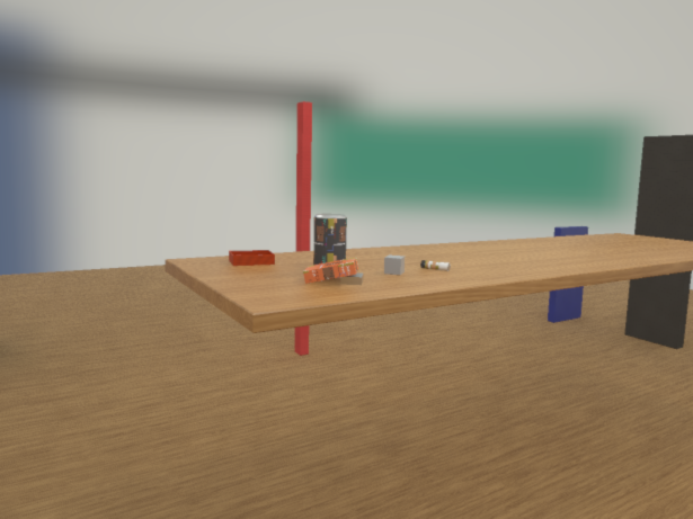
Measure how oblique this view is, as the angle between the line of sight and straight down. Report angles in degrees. 81 deg.
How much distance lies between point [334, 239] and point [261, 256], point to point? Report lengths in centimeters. 20.9 centimeters.
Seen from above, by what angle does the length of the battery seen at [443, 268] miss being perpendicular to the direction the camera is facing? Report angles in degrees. 34 deg.
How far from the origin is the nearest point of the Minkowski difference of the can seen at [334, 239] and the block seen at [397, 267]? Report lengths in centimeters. 8.1 centimeters.
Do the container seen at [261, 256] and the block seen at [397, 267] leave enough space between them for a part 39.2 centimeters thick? No.
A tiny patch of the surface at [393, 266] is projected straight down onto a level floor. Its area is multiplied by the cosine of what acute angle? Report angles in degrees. 90 deg.
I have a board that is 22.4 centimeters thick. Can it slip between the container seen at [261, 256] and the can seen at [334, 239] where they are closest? No.
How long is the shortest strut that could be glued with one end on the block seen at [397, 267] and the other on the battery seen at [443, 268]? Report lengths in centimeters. 6.7 centimeters.
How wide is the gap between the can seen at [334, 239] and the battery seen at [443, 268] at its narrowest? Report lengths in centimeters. 18.5 centimeters.
